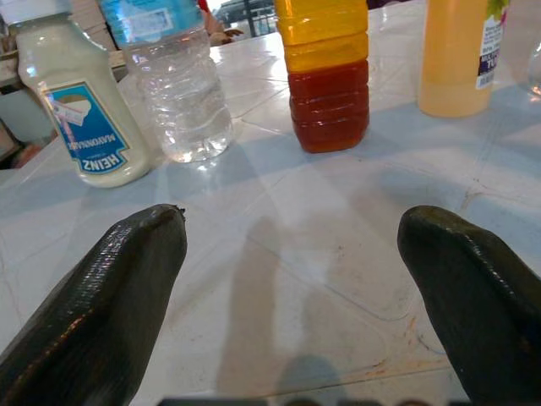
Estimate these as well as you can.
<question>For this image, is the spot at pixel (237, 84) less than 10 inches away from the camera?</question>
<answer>No.</answer>
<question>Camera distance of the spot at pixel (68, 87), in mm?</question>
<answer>I'd estimate 227 millimetres.</answer>
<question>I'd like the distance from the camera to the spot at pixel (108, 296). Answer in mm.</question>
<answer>About 62 millimetres.</answer>
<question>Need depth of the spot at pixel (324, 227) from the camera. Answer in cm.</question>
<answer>The spot at pixel (324, 227) sits about 19 centimetres away.</answer>
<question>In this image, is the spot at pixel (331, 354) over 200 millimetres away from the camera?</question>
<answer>No.</answer>
